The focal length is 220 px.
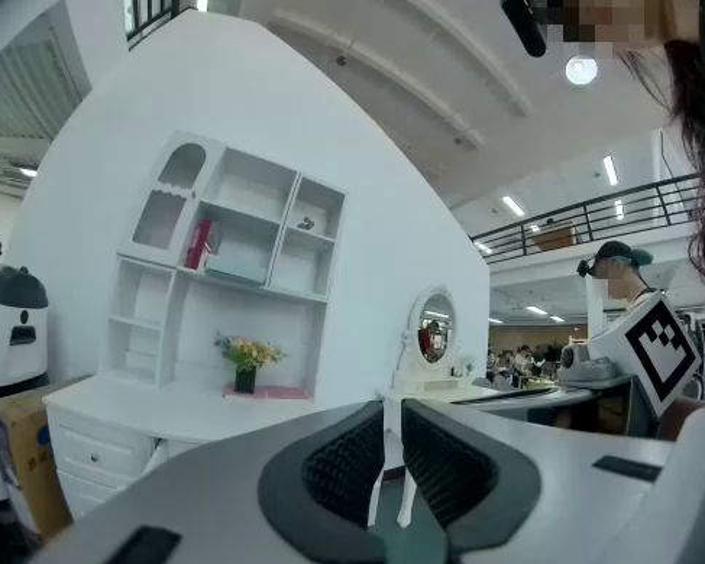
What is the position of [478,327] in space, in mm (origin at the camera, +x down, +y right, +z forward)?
(458, 1274, 1961)

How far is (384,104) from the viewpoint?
13.642ft

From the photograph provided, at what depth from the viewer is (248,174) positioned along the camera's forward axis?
1149 mm

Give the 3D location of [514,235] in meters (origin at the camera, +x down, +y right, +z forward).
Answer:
(-1.042, 3.302, 3.754)

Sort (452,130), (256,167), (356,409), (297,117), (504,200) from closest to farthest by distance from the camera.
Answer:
(356,409) → (256,167) → (297,117) → (452,130) → (504,200)

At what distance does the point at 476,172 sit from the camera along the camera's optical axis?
4624 millimetres

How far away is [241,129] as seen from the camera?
1187 millimetres

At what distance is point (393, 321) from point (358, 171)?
1129mm

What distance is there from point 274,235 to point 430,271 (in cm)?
122.7

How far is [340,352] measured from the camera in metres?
1.294

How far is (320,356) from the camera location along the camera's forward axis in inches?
40.31

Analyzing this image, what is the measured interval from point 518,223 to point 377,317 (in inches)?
164.15

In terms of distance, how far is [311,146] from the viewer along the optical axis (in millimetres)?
1395

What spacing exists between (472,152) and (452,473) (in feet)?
20.613

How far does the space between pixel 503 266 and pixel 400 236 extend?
307.2cm

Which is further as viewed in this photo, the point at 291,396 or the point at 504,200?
the point at 504,200

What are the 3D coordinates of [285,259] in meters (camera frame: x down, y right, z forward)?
(-0.130, -0.380, 1.248)

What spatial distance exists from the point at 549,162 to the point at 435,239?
4.643 metres

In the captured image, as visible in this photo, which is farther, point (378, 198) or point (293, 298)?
point (378, 198)

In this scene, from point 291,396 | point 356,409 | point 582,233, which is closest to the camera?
point 356,409

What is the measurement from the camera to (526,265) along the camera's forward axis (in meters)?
3.107

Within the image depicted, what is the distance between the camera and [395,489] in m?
1.196

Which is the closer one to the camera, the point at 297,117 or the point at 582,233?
the point at 297,117
